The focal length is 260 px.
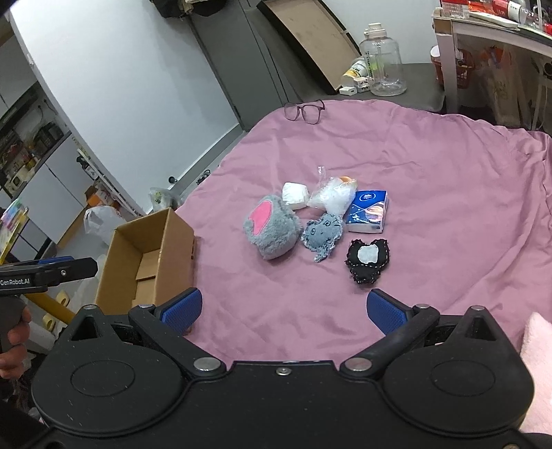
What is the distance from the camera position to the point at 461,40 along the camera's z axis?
0.527 m

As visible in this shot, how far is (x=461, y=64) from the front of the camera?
0.522m

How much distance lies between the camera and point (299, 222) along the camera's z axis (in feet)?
1.333

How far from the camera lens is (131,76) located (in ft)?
3.489

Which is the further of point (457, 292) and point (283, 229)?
point (283, 229)

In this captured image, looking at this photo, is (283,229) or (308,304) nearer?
(308,304)

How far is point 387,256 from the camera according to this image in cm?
30.8

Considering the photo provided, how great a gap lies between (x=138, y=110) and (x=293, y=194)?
1.267 meters

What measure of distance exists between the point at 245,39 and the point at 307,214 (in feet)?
4.109

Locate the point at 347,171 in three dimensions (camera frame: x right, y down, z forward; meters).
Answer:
(0.118, -0.105, 0.461)

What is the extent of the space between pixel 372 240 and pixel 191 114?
1.510 metres

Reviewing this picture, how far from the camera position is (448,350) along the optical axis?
5.4cm

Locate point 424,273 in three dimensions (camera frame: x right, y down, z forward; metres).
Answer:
(0.175, 0.056, 0.285)

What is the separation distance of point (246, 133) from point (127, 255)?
1.513 meters

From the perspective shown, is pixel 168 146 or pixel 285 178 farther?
pixel 168 146

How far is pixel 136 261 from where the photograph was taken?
0.488m

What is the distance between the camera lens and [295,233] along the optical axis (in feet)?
1.248
